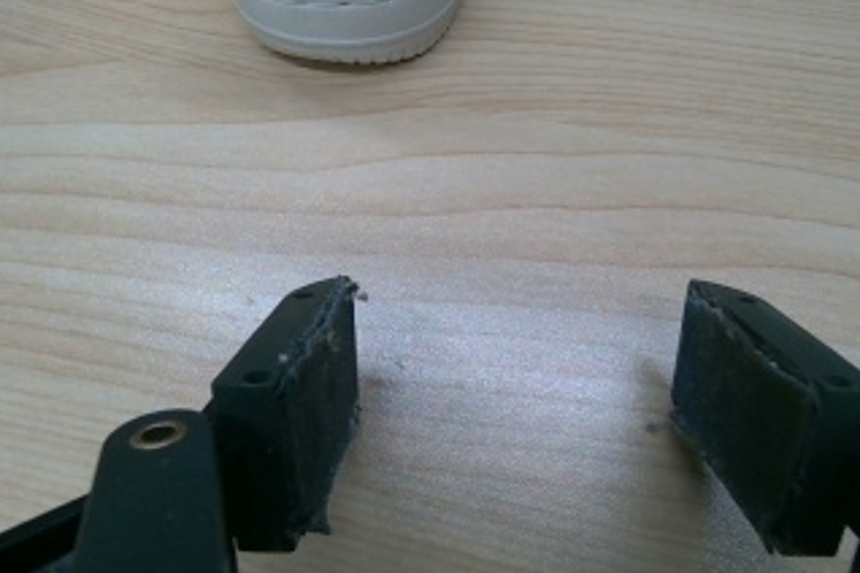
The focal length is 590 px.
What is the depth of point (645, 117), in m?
0.143
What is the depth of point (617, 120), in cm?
14.2
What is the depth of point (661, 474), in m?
0.102
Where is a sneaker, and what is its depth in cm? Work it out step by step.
Position in the image: (333, 20)
Edge pixels: (250, 21), (450, 21)
Apparent span = 450 - 250 = 200 px
True span: about 4.9 cm
Distance from the camera = focal length * true span / apparent span = 590 * 4.9 / 200 = 14.5 cm
